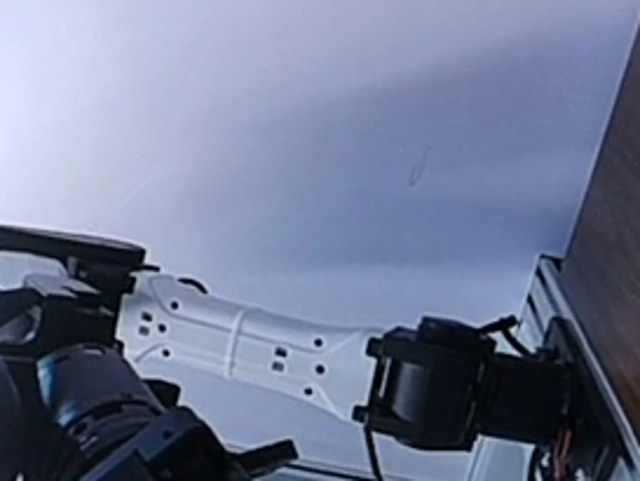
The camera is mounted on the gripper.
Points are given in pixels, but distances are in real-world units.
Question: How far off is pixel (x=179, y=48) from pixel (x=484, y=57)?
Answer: 27.2 cm

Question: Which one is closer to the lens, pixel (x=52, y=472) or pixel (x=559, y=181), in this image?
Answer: pixel (x=52, y=472)

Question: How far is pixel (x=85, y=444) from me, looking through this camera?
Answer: 24.0 cm

